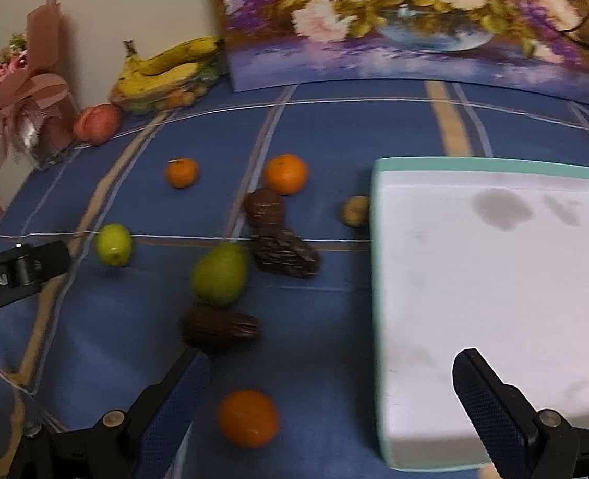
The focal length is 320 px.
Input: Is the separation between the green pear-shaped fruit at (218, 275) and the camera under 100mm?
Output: nope
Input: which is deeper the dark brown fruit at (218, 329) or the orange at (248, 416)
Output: Farther: the dark brown fruit
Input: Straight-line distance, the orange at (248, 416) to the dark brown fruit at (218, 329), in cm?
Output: 6.3cm
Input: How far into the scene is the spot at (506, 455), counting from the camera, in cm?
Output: It's roughly 5.5cm from the lens.
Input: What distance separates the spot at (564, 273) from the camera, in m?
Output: Maybe 0.186m.
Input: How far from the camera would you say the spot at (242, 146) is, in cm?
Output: 36.0cm, roughly.
